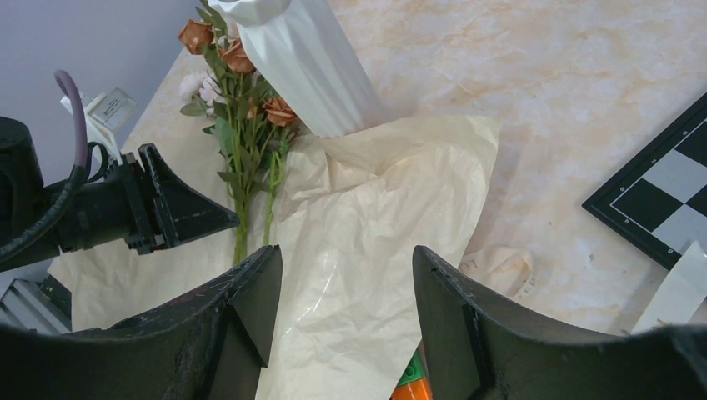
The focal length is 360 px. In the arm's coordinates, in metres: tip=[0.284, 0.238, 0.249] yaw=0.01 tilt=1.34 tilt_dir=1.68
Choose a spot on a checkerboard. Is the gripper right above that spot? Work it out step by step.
Checkerboard: at (649, 203)
Going straight down, the gripper lands at: (438, 322)
Offset right in the image ≈ 0.188 m
Offset up in the image ≈ 0.083 m
Image right, in the arm's axes = (cos(yaw), sin(yaw)) = (cos(0.01), sin(0.01)) = (1.000, 0.010)
Image up, in the arm's axes = (-sin(yaw), cos(yaw)) = (-0.010, 1.000)
Move = offset right · image right + offset up · image up = 0.188 · (1.000, 0.010) + 0.083 · (-0.010, 1.000) = (0.187, 0.085) m
New position = tip + move = (0.284, 0.238) + (0.187, 0.085) = (0.471, 0.323) m
Length of the move = √(0.187² + 0.085²) = 0.205 m
Lined up (within 0.02 m)? 0.205 ≥ 0.02, so no
